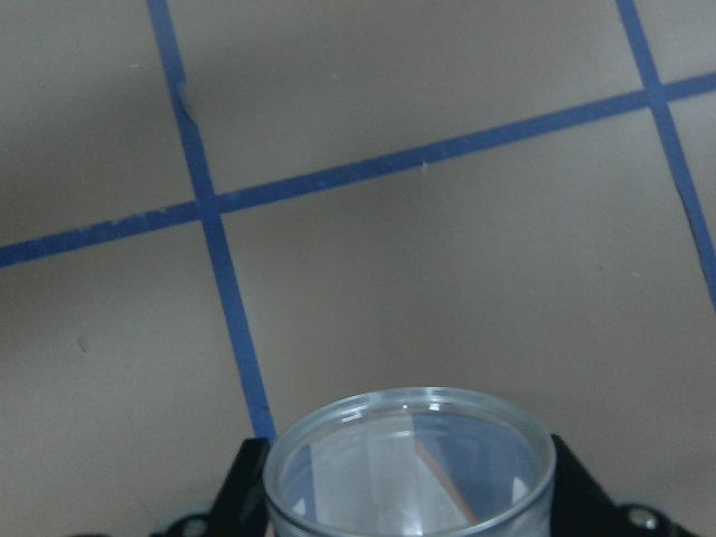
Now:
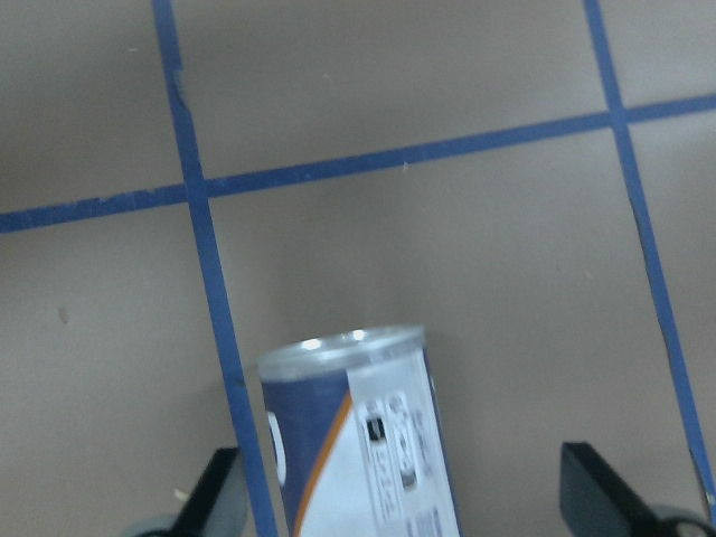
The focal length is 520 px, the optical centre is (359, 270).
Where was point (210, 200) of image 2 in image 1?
[223, 216]
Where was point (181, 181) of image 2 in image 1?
[193, 198]
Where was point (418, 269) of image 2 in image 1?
[446, 275]
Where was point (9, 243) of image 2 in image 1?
[24, 274]
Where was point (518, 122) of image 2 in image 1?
[545, 110]
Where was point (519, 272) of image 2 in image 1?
[556, 272]
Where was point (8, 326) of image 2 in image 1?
[28, 358]
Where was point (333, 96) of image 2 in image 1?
[345, 98]
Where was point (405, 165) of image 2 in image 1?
[424, 165]
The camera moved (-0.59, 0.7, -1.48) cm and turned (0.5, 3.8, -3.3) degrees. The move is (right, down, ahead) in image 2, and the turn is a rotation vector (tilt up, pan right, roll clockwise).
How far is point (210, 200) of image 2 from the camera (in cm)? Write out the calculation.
Match in image 1: (223, 216)
Lens distortion: small
With the camera's turn undone = (223, 216) rotated by (-0.5, -3.8, 3.3) degrees = (189, 211)
Parallax in x = 189 − 210 = -21 px
Pixels from centre = 189 − 359 = -170 px
Depth = (focal length × move right − pixels from centre × move ahead) ÷ parallax = (520 × (-0.59) − (-170) × (-1.48)) ÷ (-21) = (-306.8 − 251.6) ÷ (-21) = -558.4 ÷ (-21) = 26.6 cm
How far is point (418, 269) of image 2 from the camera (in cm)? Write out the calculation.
Match in image 1: (446, 275)
Lens distortion: small
With the camera's turn undone = (446, 275) rotated by (-0.5, -3.8, 3.3) degrees = (410, 283)
Parallax in y = 283 − 269 = 14 px
Pixels from centre = 283 − 270 = 13 px
Depth = (focal length × move down − pixels from centre × move ahead) ÷ parallax = (520 × 0.7 − 13 × (-1.48)) ÷ 14 = (364 − (-19.24)) ÷ 14 = 383.24 ÷ 14 = 27.4 cm
